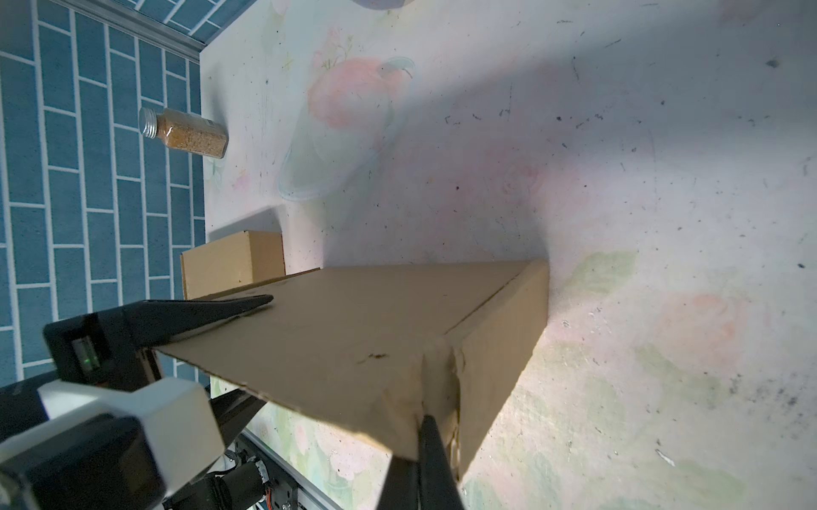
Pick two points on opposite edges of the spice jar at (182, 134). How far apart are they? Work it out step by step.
Actual size: about 6.1 cm
Edges: (179, 149), (187, 113)
Size in pixels = sqrt((187 - 179)^2 + (149 - 113)^2) = 37 px
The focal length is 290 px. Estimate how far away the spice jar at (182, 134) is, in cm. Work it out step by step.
Depth = focal length * actual size / size in pixels = 290 * 6.1 / 37 = 47.8 cm
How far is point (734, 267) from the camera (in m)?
0.174
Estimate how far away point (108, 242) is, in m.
0.561
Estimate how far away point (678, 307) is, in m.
0.189
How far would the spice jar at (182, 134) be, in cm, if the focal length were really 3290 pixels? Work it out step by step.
Depth = focal length * actual size / size in pixels = 3290 * 6.1 / 37 = 542.4 cm
